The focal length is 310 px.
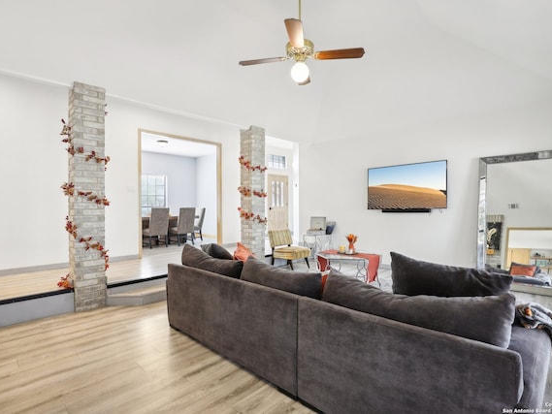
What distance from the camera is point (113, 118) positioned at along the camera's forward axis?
5550 millimetres

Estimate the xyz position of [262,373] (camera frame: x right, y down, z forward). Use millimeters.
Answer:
(-95, 1162, 2164)

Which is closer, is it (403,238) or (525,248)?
(525,248)

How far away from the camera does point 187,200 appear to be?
988 centimetres

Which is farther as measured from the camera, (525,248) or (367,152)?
(367,152)

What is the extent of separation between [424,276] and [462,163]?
3.77 meters

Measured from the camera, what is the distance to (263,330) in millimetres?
2105

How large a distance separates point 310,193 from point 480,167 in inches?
132

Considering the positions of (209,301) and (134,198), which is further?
(134,198)

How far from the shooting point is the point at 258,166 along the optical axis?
576 centimetres

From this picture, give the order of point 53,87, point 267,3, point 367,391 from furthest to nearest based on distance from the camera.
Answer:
point 53,87 > point 267,3 > point 367,391

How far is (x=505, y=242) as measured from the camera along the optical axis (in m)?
4.58

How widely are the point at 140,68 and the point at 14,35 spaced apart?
1.23 meters

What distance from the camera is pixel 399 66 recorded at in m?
4.96

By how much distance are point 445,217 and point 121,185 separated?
18.8 feet

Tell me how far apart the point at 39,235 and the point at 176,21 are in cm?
374

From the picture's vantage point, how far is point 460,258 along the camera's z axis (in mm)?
5055

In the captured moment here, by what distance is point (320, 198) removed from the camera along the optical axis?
7.00 meters

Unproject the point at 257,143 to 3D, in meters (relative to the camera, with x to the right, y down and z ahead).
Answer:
(-0.34, -1.19, 5.76)

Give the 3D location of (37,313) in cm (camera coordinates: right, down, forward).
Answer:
(-260, 116, 338)

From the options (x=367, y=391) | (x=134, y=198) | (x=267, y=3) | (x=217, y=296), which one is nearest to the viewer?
(x=367, y=391)

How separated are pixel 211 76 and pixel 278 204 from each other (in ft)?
17.4

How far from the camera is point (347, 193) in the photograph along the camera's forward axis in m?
6.54
